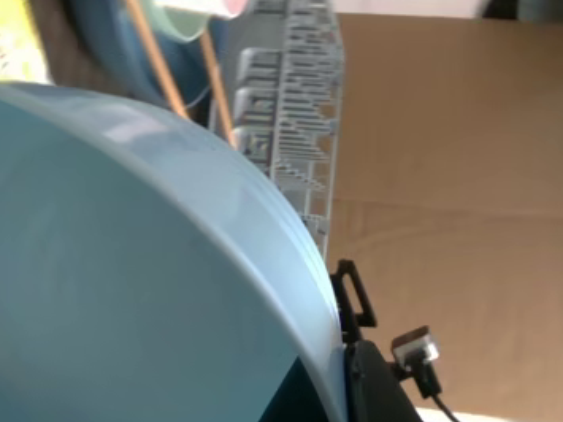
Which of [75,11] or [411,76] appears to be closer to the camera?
[75,11]

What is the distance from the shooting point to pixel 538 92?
1018 mm

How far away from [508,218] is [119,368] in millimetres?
1011

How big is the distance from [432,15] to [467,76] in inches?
6.35

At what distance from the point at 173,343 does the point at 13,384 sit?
0.148 feet

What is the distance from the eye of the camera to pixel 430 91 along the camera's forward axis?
3.533 feet

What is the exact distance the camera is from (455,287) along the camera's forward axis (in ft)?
3.418

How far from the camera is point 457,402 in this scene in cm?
103.1

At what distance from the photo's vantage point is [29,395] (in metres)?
0.151

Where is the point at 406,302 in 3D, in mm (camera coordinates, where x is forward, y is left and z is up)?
(1064, -263, -189)

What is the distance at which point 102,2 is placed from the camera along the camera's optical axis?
305mm

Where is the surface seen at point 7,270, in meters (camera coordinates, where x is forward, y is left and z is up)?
(0.140, 0.070, -0.015)

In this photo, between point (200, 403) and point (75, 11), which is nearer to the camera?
point (200, 403)

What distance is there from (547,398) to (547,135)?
1.740 ft

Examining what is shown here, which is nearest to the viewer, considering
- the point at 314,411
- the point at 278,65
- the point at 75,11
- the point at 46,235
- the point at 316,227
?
the point at 314,411

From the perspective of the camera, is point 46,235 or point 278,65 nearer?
point 46,235

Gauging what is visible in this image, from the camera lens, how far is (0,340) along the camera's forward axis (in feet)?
0.482

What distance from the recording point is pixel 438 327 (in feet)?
3.434

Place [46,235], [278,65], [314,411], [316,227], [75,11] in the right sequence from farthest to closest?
[316,227]
[278,65]
[75,11]
[46,235]
[314,411]

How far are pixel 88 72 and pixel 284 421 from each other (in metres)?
0.348

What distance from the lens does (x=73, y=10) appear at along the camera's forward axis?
0.329 metres

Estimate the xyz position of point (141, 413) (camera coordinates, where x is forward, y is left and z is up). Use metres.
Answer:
(0.153, 0.039, -0.057)

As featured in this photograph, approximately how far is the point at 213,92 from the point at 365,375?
17.87 inches
